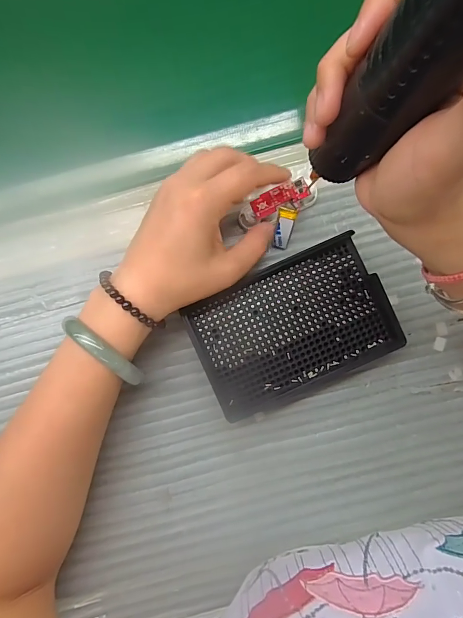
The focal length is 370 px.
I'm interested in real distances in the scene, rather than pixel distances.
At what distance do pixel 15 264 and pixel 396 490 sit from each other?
1.118 feet

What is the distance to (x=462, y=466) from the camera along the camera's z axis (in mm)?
285

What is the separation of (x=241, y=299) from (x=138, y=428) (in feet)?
0.410

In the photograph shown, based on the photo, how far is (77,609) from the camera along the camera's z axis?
0.919 feet

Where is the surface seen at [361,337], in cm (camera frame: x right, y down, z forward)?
(9.5, 2.1, 27.4)

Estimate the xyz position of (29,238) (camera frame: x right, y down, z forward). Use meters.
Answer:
(-0.158, -0.055, 0.292)

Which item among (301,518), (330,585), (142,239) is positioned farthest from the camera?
(301,518)

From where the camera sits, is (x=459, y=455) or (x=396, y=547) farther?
(x=459, y=455)

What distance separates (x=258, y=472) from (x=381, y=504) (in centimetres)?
9.5

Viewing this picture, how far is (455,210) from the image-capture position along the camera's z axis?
0.170 meters

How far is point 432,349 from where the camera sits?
288 millimetres

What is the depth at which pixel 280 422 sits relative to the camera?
28.7cm

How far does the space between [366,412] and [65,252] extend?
0.262 metres

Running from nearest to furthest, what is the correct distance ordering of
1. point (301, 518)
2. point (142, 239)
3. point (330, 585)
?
point (330, 585) → point (142, 239) → point (301, 518)

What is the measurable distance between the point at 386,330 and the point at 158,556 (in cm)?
24.2

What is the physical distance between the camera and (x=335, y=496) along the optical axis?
0.279m

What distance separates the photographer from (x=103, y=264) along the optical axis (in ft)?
0.957

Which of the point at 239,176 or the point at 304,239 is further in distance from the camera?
the point at 304,239

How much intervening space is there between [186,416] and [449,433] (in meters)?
0.202

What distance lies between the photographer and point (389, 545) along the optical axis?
8.01 inches

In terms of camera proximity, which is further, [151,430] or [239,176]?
[151,430]

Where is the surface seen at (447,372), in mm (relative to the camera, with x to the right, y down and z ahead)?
(166, 48, 286)

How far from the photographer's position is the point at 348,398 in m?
0.287
